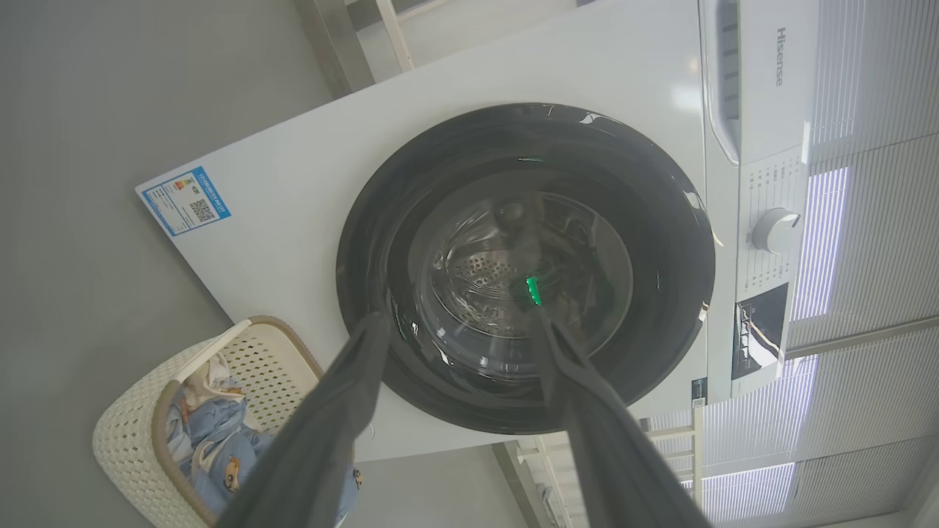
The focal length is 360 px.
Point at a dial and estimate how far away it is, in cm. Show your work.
Position in the image: (775, 230)
Endpoints: (756, 223), (799, 238)
Apparent size = sqrt((799 - 756)^2 + (238 - 223)^2) = 46 px
True size: about 5.5 cm
Depth = focal length * true size / apparent size = 360 * 5.5 / 46 = 43.0 cm
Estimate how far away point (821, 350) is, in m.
1.737
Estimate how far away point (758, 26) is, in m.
0.345
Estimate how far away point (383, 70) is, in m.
1.193
